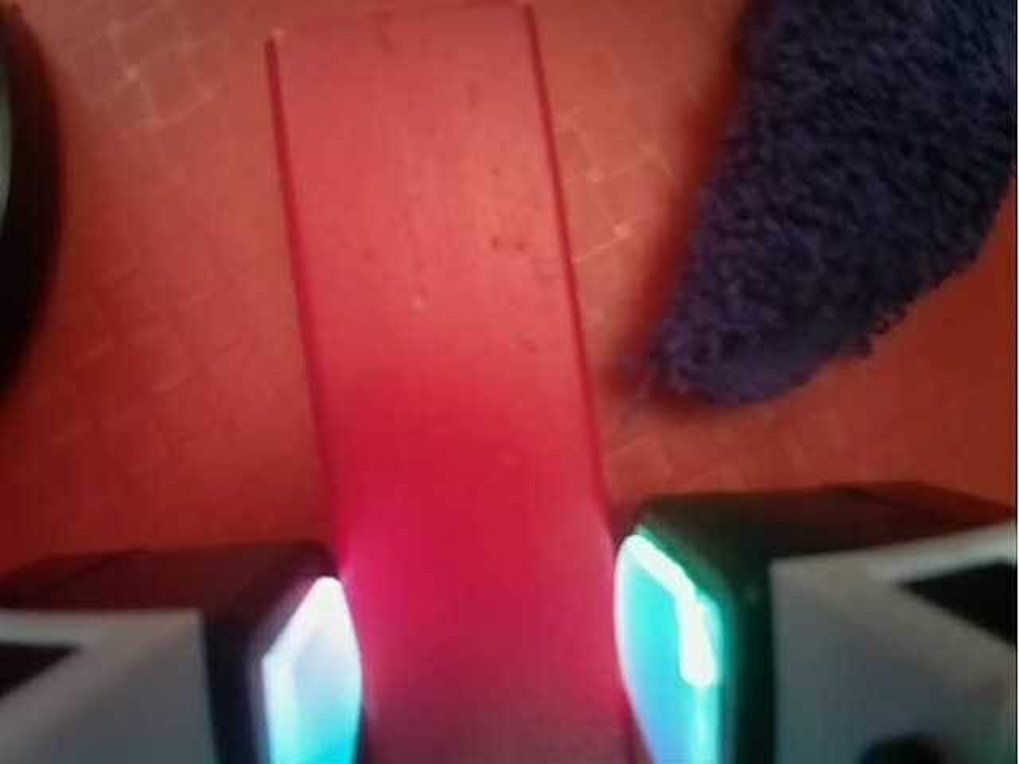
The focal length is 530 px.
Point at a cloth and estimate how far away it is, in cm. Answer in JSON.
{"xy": [843, 207], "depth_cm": 5.3}
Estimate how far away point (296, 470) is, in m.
0.066
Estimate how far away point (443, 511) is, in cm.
6.2
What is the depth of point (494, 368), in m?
0.062
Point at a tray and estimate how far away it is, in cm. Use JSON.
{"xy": [142, 398], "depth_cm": 6.5}
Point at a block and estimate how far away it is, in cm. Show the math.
Position in the image: (437, 365)
Endpoints: (317, 416), (585, 378)
Apparent size = √((585 - 317)² + (416 - 378)²) = 271 px
Actual size ≈ 3.2 cm
Depth = focal length · actual size / apparent size = 530 · 3.2 / 271 = 6.3 cm
